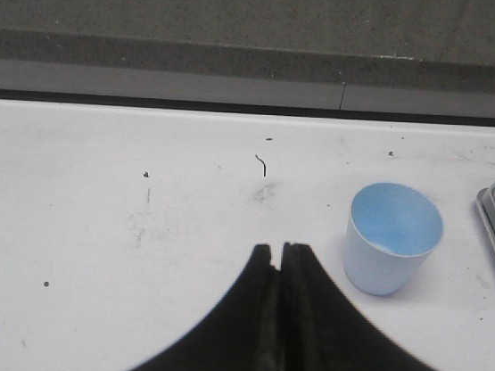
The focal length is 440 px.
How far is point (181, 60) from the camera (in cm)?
49.5
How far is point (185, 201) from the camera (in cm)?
44.9
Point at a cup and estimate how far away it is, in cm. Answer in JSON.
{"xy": [395, 223], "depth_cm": 40.6}
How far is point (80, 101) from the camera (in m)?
0.54
